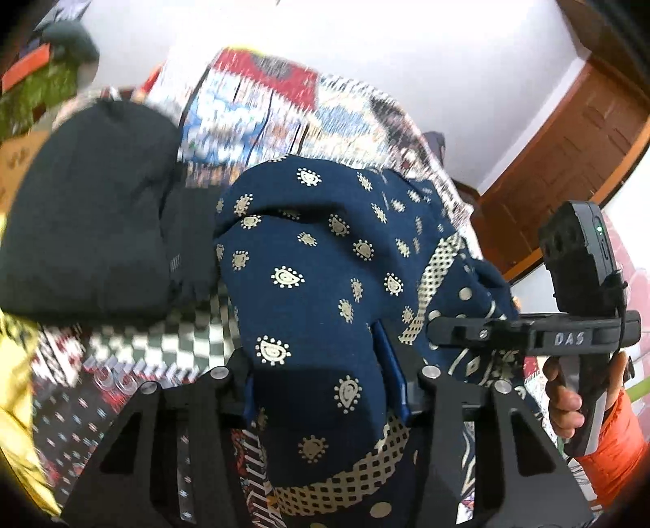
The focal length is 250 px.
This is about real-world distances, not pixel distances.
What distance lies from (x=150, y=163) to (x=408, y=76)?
1.422m

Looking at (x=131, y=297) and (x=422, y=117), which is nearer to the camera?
(x=131, y=297)

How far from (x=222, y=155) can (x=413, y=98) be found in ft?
4.389

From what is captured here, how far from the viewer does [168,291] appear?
0.129 m

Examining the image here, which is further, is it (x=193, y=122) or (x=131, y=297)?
(x=193, y=122)

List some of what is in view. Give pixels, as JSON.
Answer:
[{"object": "black folded garment", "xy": [89, 228]}]

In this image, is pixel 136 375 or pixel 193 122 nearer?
pixel 136 375

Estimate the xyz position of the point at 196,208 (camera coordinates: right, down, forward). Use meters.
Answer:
(-0.117, -0.049, 0.202)

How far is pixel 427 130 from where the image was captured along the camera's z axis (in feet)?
4.508

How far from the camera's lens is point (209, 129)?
12.07 inches

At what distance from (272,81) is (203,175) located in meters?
0.270

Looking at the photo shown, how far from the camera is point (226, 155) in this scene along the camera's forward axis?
349 millimetres

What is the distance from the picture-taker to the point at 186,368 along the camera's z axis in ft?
0.559

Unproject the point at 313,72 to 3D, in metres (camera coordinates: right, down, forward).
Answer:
(-0.028, -0.481, 0.499)

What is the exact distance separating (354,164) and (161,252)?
0.348m

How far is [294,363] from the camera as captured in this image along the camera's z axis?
0.082 m

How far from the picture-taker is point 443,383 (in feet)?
0.223

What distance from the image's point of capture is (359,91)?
552mm
